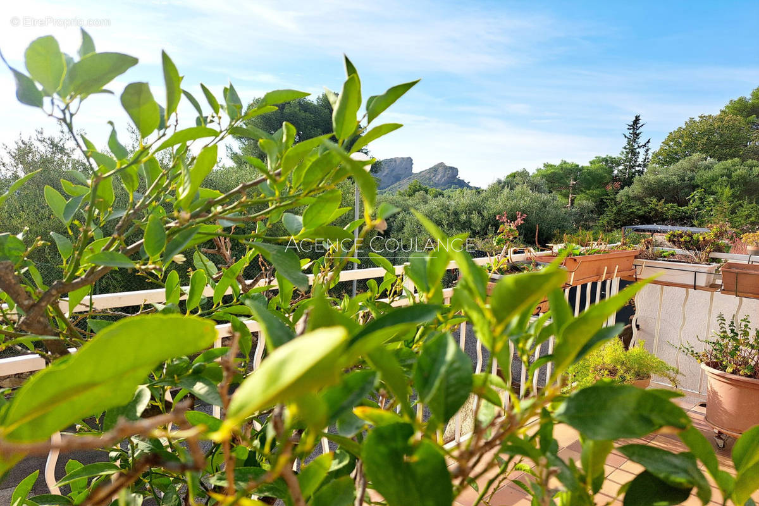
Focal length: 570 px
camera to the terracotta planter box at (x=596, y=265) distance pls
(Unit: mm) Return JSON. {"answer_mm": 3896}
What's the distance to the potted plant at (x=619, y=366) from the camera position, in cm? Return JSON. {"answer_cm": 328.7}
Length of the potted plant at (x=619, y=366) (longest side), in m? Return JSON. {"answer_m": 0.627}
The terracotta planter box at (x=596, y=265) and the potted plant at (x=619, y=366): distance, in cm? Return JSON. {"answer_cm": 83.6}
